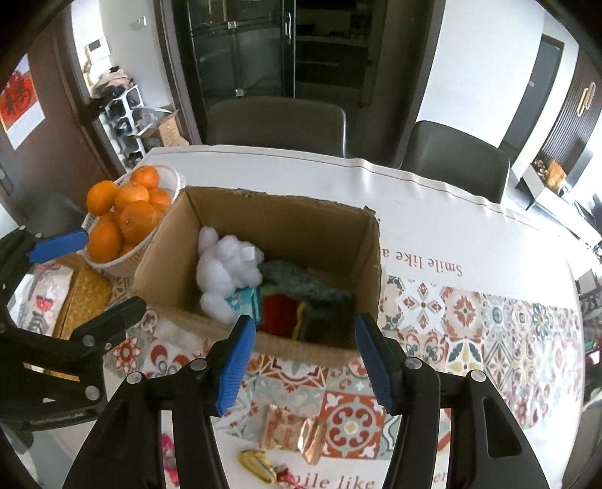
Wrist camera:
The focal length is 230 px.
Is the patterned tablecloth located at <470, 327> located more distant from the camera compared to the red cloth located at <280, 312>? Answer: Yes.
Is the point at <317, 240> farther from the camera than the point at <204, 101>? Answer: No.
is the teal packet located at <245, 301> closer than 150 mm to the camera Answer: No.
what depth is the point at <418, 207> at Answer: 444 mm from the camera.
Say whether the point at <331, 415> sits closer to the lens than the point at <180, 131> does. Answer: Yes.
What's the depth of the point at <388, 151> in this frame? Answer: Roughly 1398 mm from the viewpoint.
